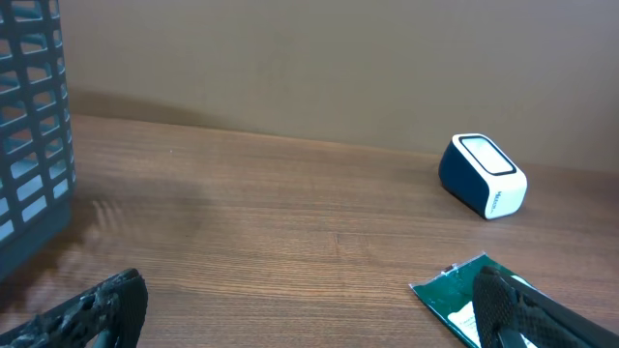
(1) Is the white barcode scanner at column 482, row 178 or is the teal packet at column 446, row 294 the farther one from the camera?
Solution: The white barcode scanner
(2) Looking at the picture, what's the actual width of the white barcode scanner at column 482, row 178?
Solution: 13.9cm
